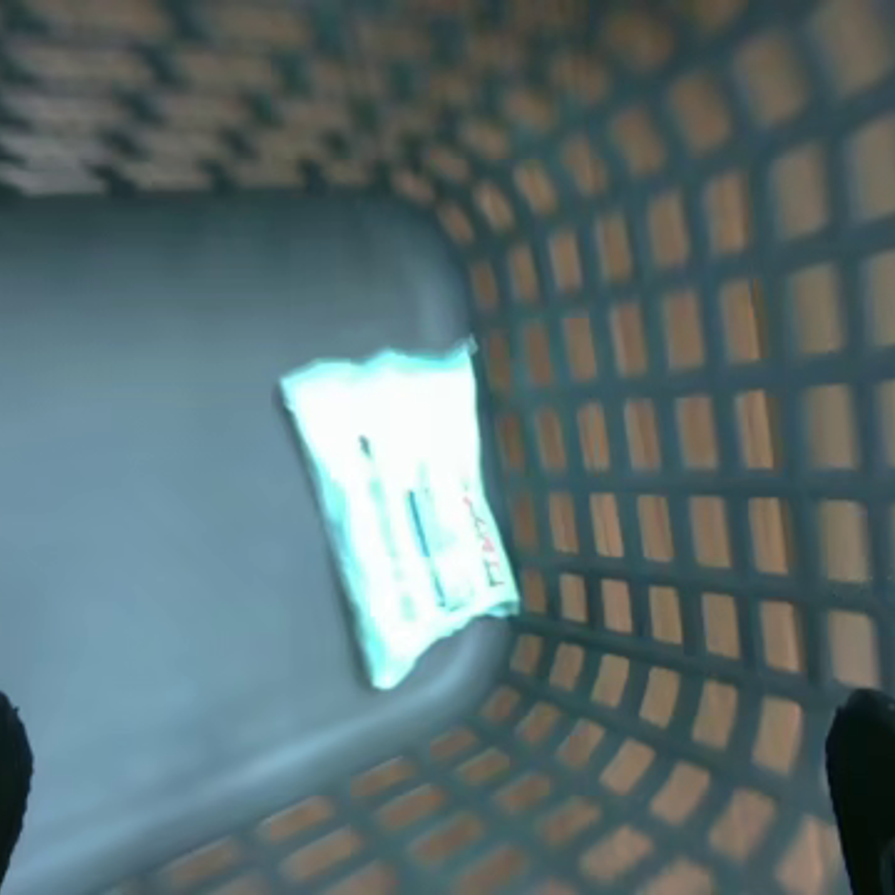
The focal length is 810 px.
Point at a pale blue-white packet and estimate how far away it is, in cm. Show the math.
Pixel: (401, 508)
Endpoints: (370, 358), (454, 629)
Span in pixels = √((454 − 370)² + (629 − 358)²) = 284 px
Actual span ≈ 11.6 cm
Depth = focal length × actual span / span in pixels = 810 × 11.6 / 284 = 33.1 cm
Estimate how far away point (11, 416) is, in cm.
26.3
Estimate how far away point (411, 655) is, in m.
0.33
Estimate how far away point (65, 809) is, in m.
0.27
